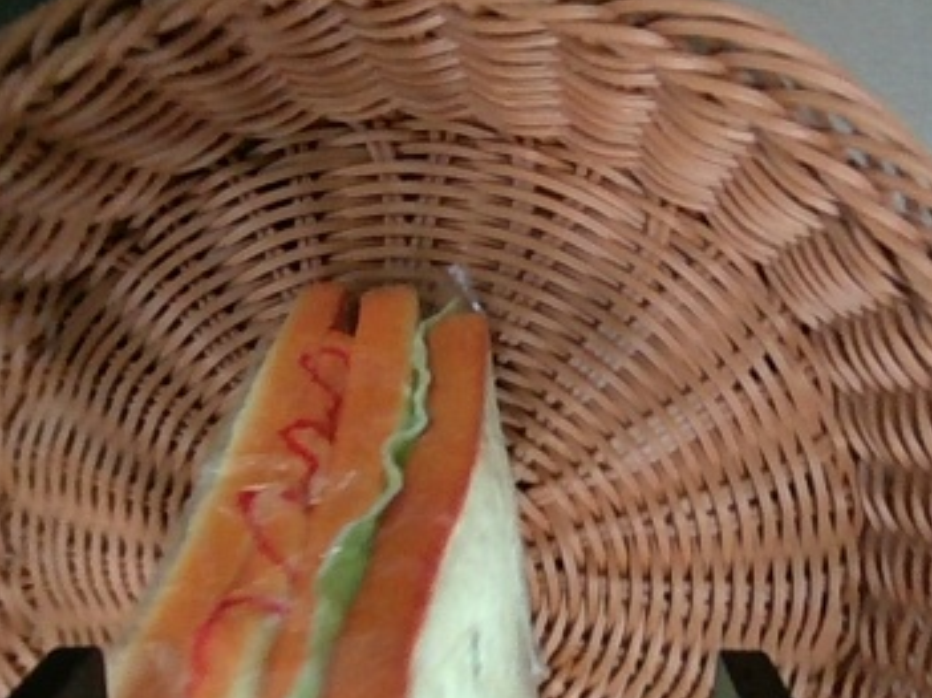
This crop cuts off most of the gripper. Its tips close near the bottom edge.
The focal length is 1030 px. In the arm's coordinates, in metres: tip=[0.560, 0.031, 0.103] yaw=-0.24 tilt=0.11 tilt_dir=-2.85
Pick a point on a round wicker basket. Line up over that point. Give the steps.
Round wicker basket: pixel (781, 218)
Where the gripper would land: (419, 667)
Offset right in the image ≈ 0.066 m
Offset up in the image ≈ 0.064 m
Image right, in the arm's axes = (cos(yaw), sin(yaw)) = (cos(-0.24), sin(-0.24)) = (0.971, -0.238)
Image up, in the arm's axes = (-sin(yaw), cos(yaw)) = (0.238, 0.971)
Move = offset right · image right + offset up · image up = 0.066 · (0.971, -0.238) + 0.064 · (0.238, 0.971) = (0.079, 0.046) m
New position = tip + move = (0.560, 0.031) + (0.079, 0.046) = (0.639, 0.077) m
Length of the move = √(0.079² + 0.046²) = 0.091 m
Lined up before moving (within 0.02 m)? 0.091 ≥ 0.02, so no
